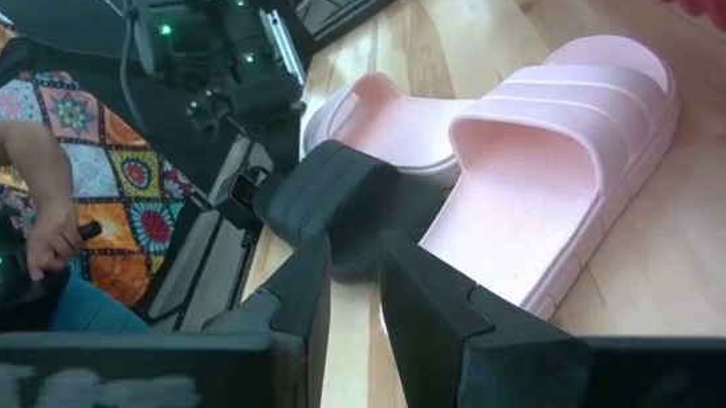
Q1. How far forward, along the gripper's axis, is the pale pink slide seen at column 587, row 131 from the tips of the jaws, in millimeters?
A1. about 113mm

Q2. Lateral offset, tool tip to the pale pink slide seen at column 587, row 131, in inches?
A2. right: 5.0in

